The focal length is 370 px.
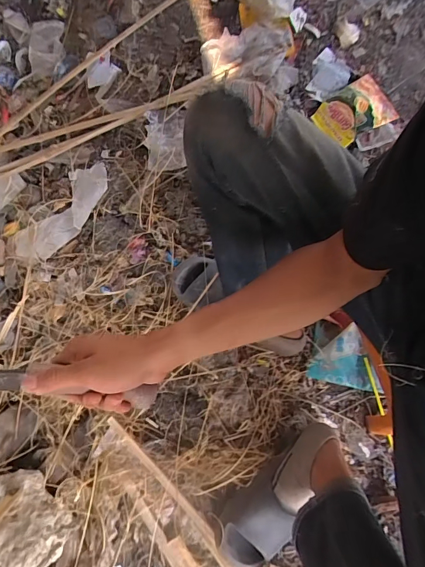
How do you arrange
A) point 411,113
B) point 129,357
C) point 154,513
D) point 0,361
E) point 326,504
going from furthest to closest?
point 411,113 > point 0,361 > point 154,513 > point 326,504 > point 129,357

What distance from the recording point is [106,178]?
0.942m

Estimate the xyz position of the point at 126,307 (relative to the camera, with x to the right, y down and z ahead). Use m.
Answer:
(-0.198, 0.054, 0.860)

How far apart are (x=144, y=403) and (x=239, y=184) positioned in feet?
0.939

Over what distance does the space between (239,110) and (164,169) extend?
0.514 meters

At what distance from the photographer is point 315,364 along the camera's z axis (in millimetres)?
801

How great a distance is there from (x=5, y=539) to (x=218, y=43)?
1174 mm

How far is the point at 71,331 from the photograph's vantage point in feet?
2.846

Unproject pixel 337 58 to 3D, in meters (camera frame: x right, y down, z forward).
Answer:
(0.321, -0.578, 0.962)

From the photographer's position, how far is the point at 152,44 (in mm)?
998

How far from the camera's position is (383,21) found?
96.8cm

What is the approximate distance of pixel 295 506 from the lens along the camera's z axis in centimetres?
68.0

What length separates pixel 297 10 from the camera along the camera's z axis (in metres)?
0.968

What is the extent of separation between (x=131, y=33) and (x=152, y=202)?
488 mm

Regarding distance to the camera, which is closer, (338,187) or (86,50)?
(338,187)

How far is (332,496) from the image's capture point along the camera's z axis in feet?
1.924

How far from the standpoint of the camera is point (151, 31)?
100.1cm

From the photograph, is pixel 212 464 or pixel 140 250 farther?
pixel 140 250

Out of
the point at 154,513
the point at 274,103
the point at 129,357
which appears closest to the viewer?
the point at 129,357

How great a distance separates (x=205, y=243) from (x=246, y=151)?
0.448m

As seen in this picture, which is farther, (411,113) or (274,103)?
(411,113)

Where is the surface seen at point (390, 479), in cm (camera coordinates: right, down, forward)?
(35.9, 39.6, 75.6)

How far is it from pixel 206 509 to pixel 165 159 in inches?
30.60
